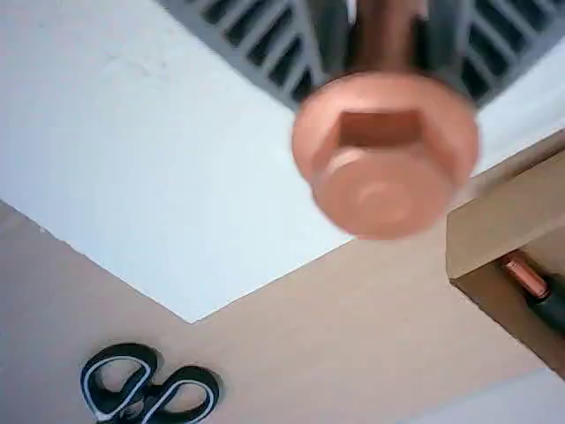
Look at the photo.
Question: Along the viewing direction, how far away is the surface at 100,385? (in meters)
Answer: Looks like 0.261 meters.

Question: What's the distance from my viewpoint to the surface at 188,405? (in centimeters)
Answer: The depth is 26.6 centimeters.

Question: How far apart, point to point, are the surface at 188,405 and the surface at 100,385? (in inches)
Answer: About 2.3 inches apart.

